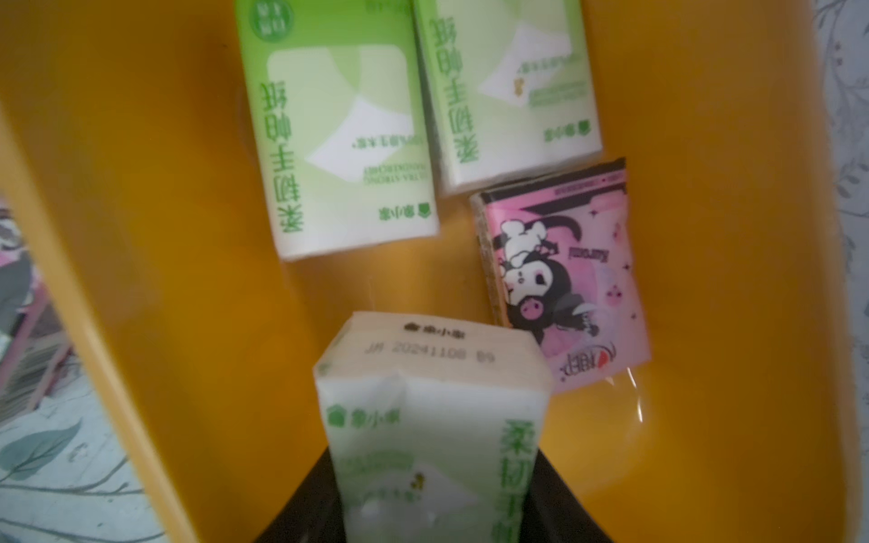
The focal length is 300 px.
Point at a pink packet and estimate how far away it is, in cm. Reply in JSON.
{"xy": [565, 282], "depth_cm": 10.5}
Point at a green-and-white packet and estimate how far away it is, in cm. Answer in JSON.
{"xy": [423, 414], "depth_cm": 6.0}
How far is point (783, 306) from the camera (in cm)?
8.7
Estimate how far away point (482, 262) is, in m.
0.12
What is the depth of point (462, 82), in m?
0.09
